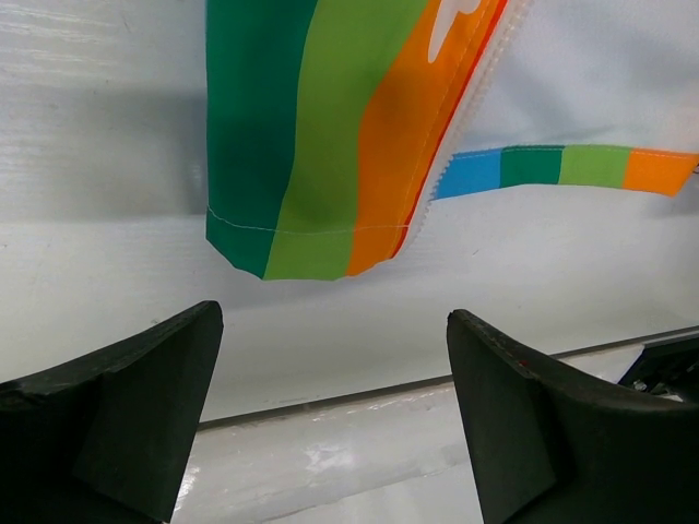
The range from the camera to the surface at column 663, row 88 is 18.7 cm.
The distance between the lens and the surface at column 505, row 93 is 17.4 cm.
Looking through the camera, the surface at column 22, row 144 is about 13.3 cm away.
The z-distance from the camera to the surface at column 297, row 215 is 15.2 cm.
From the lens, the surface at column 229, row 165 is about 13.6 cm away.
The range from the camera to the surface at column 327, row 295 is 21.8 cm.
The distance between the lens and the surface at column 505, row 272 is 25.5 cm.
